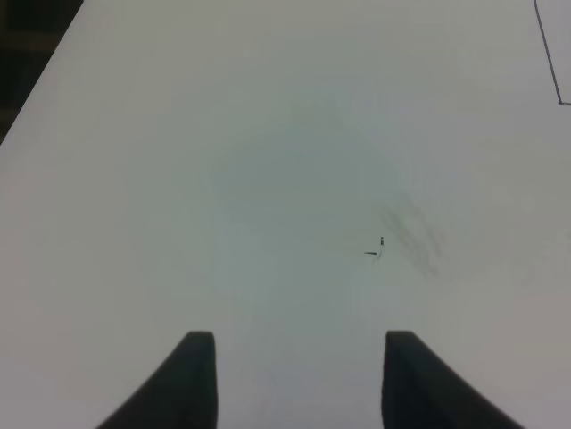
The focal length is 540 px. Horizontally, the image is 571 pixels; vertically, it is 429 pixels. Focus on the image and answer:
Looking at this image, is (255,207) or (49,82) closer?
(255,207)

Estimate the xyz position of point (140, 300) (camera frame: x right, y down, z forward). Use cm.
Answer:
(-10.5, 5.8, 38.1)

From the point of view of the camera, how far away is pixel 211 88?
19.24 inches

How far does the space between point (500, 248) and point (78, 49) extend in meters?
0.411

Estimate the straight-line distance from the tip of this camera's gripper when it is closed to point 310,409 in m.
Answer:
0.240

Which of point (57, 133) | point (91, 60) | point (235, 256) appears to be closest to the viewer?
point (235, 256)

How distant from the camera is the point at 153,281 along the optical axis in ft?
1.274

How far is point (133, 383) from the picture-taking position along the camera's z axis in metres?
0.351

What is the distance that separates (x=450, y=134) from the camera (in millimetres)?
465

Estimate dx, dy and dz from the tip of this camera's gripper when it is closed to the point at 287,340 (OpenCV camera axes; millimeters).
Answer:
(-5, 53, 245)

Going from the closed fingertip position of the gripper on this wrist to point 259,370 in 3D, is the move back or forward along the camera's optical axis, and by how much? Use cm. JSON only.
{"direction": "back", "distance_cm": 2.4}

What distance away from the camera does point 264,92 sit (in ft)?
1.601

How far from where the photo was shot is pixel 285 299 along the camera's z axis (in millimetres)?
384

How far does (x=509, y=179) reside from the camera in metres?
0.443

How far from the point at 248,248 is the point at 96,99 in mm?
201

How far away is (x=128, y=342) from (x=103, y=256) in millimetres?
71

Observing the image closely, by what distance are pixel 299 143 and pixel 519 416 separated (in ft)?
0.849

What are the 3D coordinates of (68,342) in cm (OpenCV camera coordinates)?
(-14.8, 8.3, 36.3)

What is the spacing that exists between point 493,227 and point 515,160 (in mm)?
71

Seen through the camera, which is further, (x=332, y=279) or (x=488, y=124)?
(x=488, y=124)

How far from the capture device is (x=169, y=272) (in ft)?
1.289

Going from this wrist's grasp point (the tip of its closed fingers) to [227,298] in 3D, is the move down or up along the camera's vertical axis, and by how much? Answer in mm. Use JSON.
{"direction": "down", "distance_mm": 27}

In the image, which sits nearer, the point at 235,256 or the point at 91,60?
the point at 235,256

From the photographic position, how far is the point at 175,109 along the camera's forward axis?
0.475m

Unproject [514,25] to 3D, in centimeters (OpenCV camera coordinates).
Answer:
(22.3, -19.1, 54.4)

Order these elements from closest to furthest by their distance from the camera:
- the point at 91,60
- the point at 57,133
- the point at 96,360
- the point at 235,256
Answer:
1. the point at 96,360
2. the point at 235,256
3. the point at 57,133
4. the point at 91,60

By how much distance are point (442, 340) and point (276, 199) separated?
0.162m
